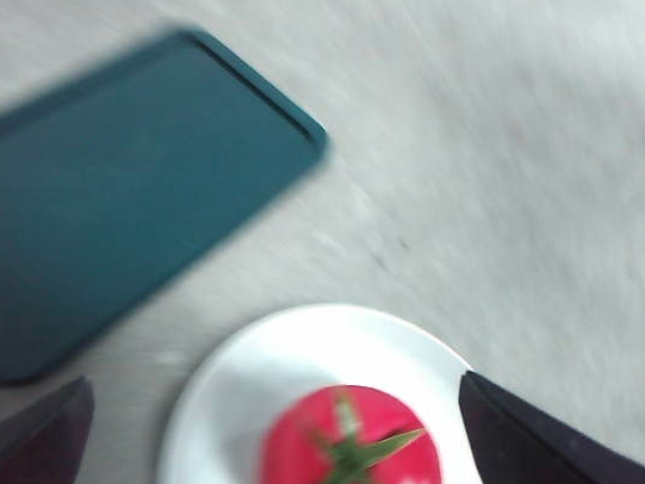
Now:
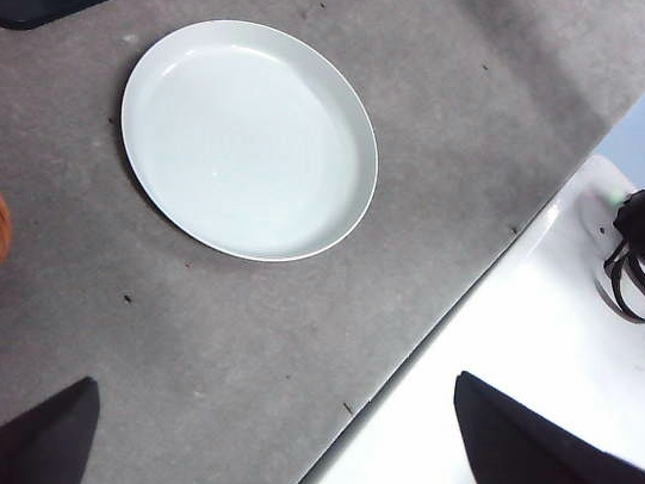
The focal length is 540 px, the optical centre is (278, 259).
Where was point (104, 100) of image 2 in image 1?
[140, 467]
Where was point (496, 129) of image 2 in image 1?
out of view
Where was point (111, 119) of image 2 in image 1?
out of view
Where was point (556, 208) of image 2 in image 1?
out of view
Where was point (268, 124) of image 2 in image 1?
hidden
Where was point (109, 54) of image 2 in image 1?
[144, 391]
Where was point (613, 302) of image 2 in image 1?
out of view
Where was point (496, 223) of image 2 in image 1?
out of view
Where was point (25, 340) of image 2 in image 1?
out of view
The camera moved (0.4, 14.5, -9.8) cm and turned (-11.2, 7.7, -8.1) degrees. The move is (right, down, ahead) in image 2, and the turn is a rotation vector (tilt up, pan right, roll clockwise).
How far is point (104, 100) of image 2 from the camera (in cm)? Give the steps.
Same point in image 1: (140, 467)
Lens distortion: small
Corrected for the turn = (140, 467) rotated by (11.2, -7.7, 8.1) degrees = (48, 334)
Parallax in y = 334 - 100 = 234 px
Pixels from centre = 334 - 259 = 75 px
Depth = (focal length × move down - pixels from centre × move ahead) / parallax = (540 × 14.5 - 75 × (-9.8)) / 234 = (7830 - (-735)) / 234 = 8565 / 234 = 36.6 cm
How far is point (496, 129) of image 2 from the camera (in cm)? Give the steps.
Same point in image 1: out of view, so can't triangulate
Depth ≈ 49.1 cm
